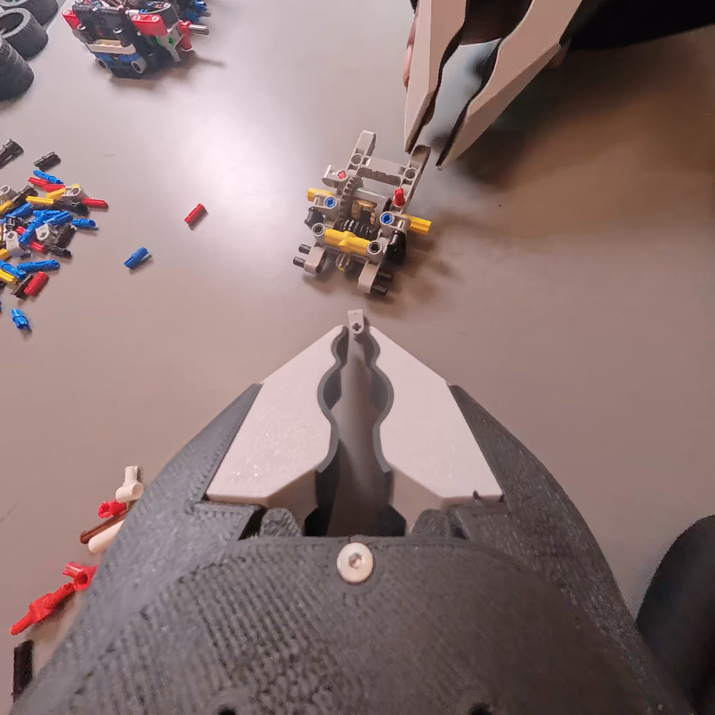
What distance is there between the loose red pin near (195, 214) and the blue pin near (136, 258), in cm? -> ~4.5cm
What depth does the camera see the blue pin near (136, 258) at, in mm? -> ~185mm
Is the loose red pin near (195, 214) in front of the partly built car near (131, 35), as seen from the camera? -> Yes
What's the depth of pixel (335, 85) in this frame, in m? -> ~0.219m
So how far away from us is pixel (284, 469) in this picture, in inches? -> ~2.7in
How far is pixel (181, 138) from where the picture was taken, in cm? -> ~21.8cm
